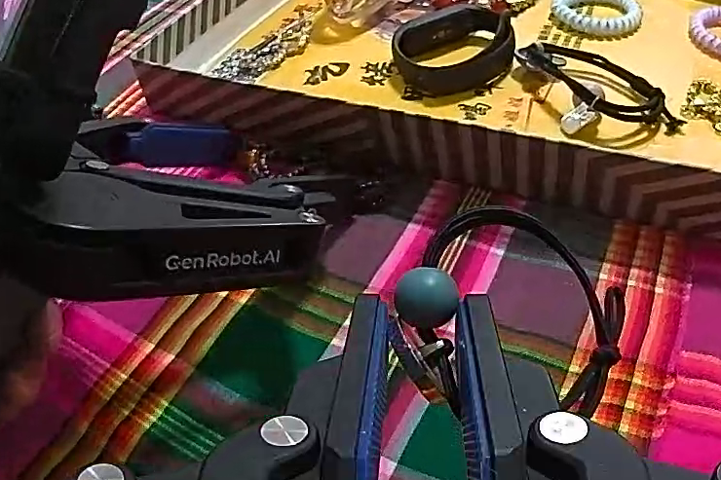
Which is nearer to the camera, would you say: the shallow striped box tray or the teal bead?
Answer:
The teal bead.
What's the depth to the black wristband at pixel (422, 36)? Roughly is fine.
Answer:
0.31 m.
